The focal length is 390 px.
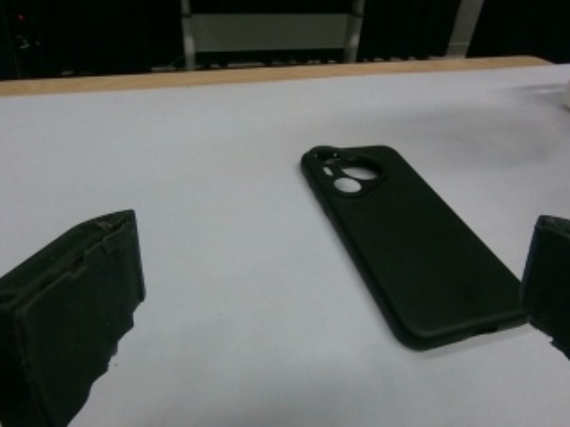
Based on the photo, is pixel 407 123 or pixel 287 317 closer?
pixel 287 317

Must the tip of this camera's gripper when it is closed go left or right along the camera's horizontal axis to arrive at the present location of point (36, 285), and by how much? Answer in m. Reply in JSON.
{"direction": "left", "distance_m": 0.052}

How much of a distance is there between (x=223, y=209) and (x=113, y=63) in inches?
65.46

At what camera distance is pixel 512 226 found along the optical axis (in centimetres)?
24.4

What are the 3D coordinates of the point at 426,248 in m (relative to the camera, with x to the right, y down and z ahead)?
(0.078, 0.019, 0.209)

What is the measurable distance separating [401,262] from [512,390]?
2.86 inches

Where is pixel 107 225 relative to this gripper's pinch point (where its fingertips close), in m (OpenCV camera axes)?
(-0.050, -0.004, -0.032)

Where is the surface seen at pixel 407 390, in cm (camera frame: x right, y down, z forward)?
(5.0, 7.3, 15.6)

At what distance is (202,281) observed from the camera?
0.195 metres

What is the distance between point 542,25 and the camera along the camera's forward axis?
3.976 ft

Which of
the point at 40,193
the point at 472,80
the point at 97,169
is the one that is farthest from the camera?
the point at 472,80

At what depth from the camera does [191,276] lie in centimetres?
19.7

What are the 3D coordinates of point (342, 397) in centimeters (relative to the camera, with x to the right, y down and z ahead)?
(2.3, 7.3, 15.2)

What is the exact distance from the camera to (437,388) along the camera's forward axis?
15.8 cm

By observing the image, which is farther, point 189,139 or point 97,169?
point 189,139

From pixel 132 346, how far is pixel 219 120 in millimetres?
218

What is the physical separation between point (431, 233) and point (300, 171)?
0.340 ft

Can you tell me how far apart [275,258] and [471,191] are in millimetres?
159

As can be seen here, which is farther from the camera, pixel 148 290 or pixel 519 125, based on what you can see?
pixel 519 125

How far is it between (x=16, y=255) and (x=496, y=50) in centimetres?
162.1

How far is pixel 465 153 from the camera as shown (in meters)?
0.316

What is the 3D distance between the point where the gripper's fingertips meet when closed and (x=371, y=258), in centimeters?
9.5

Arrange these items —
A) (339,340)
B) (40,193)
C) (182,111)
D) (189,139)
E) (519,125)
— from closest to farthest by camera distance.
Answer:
(339,340), (40,193), (189,139), (182,111), (519,125)

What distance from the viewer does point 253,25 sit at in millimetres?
1637

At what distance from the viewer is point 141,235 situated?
218mm

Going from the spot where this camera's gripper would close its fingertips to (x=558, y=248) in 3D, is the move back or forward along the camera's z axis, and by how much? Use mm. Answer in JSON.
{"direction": "back", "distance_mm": 45}

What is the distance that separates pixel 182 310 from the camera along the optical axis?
0.181 metres
